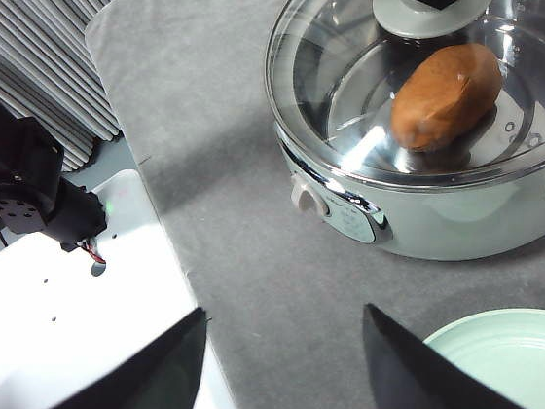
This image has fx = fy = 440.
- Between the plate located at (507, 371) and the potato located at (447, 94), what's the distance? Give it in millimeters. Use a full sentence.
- The distance from the plate located at (507, 371) to the potato located at (447, 94) is 197 mm.
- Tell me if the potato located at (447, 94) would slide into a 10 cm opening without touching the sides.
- yes
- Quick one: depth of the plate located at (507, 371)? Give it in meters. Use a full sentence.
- Along the camera's viewing axis, the plate located at (507, 371) is 0.31 m out.
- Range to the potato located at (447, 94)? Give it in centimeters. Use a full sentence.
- The distance from the camera to the potato located at (447, 94) is 30 cm.
